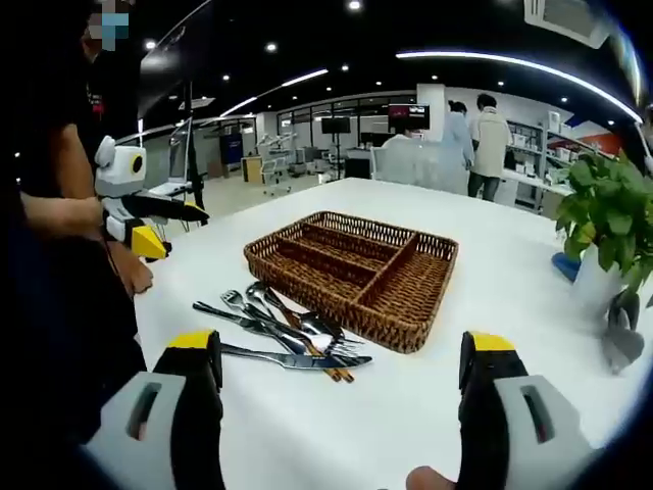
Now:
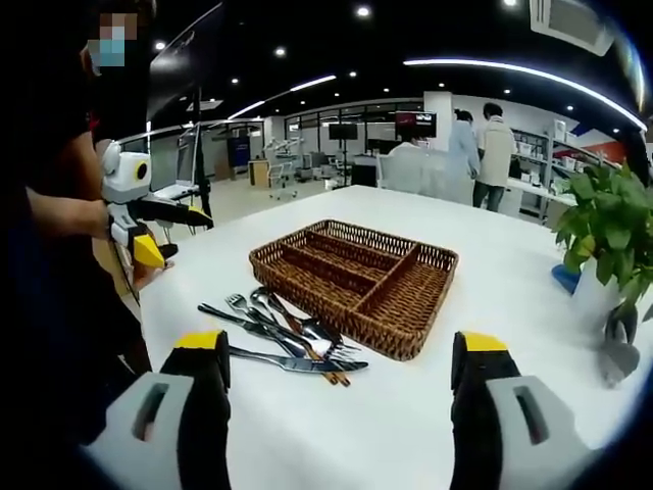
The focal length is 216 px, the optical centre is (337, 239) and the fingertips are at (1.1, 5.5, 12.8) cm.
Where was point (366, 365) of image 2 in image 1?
[370, 360]
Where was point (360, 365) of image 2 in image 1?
[364, 359]
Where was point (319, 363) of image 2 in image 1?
[320, 359]
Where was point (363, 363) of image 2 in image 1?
[367, 358]
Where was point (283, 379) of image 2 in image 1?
[283, 377]
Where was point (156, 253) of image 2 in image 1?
[156, 243]
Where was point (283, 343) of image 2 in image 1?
[281, 339]
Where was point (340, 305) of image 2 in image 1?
[340, 297]
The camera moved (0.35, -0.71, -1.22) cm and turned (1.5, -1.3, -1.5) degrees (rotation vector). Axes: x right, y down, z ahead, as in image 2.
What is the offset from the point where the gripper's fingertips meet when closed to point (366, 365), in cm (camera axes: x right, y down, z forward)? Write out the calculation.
Match in image 1: (370, 360)
Lens distortion: too large to triangulate
Estimated depth: about 23.7 cm
Right of the camera: about 3.8 cm
Down from the camera: about 16.0 cm
From the fingertips = (right, down, depth) - fingertips = (3.8, 16.0, 23.7) - (1.1, 5.5, 12.8) = (2.7, 10.5, 10.9) cm
Is that point where the fingertips would close? no
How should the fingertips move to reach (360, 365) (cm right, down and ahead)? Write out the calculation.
Match in image 1: (364, 359)
Lens distortion: too large to triangulate
Estimated depth: about 23.9 cm
Right of the camera: about 3.0 cm
Down from the camera: about 15.9 cm
From the fingertips = (right, down, depth) - fingertips = (3.0, 15.9, 23.9) - (1.1, 5.5, 12.8) = (1.9, 10.4, 11.1) cm
Is that point where the fingertips would close? no
